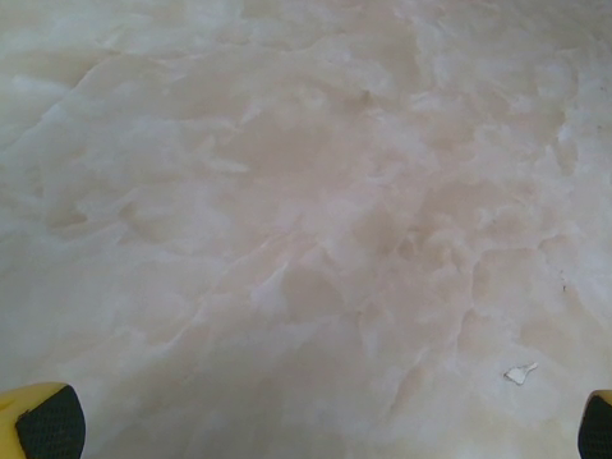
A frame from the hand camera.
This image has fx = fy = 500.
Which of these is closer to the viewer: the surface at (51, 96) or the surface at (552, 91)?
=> The surface at (51, 96)
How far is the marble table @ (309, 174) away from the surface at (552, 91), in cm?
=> About 17.3 cm
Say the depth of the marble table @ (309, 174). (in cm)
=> About 23.1 cm
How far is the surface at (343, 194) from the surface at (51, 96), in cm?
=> About 13.9 cm
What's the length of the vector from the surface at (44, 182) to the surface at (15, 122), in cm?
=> About 3.5 cm
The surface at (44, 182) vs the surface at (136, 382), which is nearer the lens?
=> The surface at (136, 382)
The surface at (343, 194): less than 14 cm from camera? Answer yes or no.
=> No
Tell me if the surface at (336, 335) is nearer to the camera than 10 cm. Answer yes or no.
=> No
